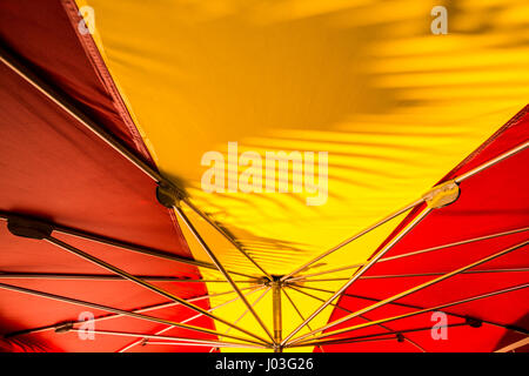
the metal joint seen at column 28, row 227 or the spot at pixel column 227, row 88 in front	the spot at pixel column 227, row 88
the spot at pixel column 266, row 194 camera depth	0.697 meters
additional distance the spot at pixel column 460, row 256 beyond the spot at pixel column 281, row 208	0.163 meters
